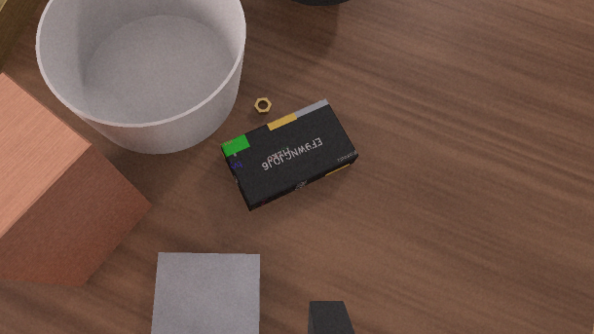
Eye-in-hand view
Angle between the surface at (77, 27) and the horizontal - 85 degrees
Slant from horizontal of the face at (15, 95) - 0 degrees
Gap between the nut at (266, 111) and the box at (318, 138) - 0.4 inches
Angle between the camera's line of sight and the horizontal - 72 degrees
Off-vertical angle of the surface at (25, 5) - 0 degrees
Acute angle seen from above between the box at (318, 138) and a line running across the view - 27 degrees
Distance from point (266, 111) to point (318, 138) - 1.5 inches
